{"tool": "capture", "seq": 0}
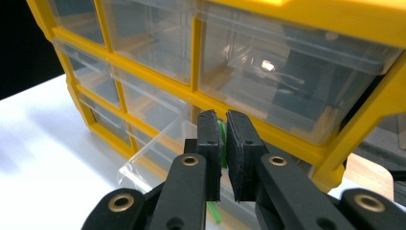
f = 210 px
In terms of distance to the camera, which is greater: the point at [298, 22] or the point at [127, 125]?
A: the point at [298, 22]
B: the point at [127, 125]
B

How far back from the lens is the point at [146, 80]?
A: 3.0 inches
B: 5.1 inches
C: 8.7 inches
C

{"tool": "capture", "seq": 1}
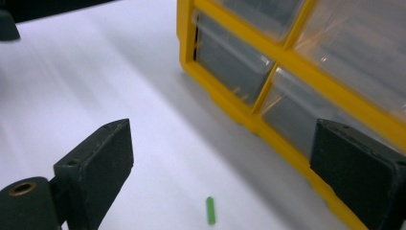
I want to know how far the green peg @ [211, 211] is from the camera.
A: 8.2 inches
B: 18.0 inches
A

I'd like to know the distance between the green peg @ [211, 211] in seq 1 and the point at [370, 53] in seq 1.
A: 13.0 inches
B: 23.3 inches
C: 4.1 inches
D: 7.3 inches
D

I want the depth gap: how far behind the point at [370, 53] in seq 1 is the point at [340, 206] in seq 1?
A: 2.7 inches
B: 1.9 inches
A

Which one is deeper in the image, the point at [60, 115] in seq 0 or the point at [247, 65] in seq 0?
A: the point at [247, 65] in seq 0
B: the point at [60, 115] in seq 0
B

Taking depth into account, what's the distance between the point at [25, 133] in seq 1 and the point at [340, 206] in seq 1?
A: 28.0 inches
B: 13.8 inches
B

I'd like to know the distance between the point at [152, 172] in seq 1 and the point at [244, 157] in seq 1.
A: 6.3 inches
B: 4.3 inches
B

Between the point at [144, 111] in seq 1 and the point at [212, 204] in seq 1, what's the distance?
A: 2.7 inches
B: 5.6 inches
B

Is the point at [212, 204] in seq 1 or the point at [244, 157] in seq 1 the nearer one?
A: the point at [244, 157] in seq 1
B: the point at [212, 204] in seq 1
B

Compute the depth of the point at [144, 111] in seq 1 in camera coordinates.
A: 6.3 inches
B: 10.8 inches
B

